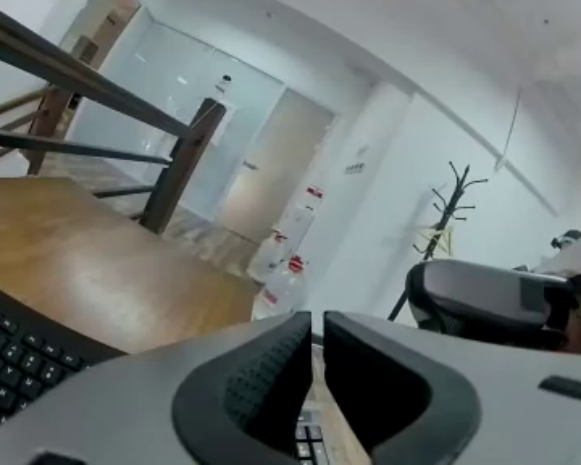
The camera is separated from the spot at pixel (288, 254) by 2472 mm.
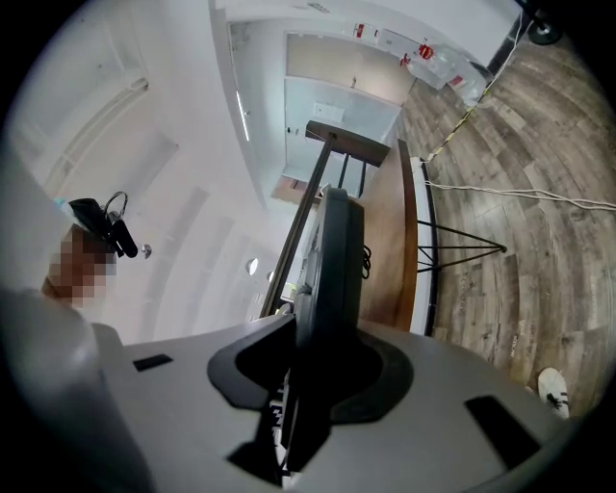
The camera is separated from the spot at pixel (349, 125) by 2522 mm.
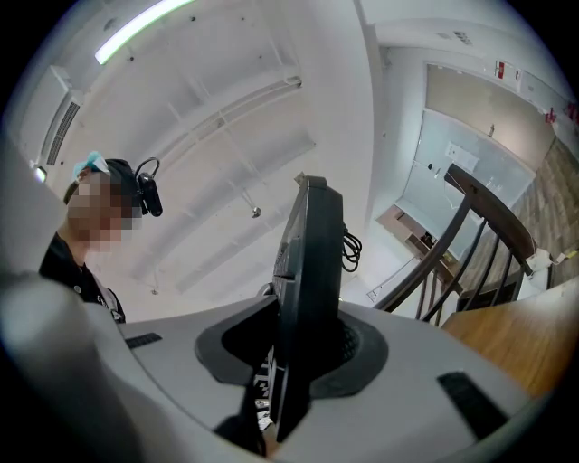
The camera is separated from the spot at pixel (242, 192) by 2700 mm.
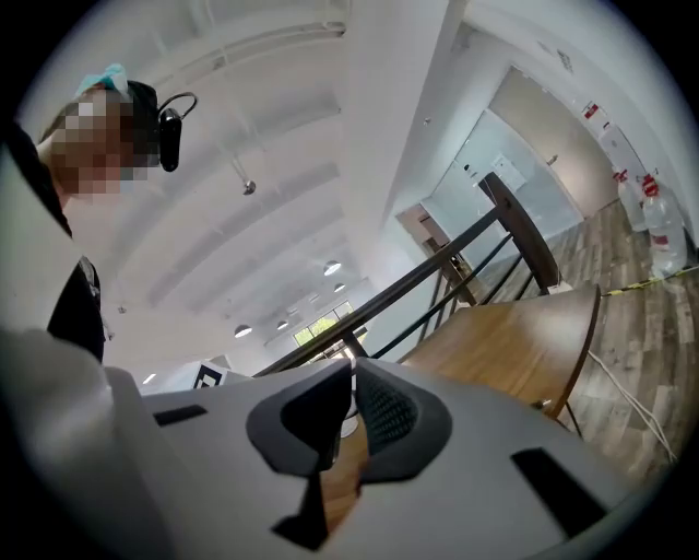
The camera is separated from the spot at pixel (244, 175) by 1957 mm.
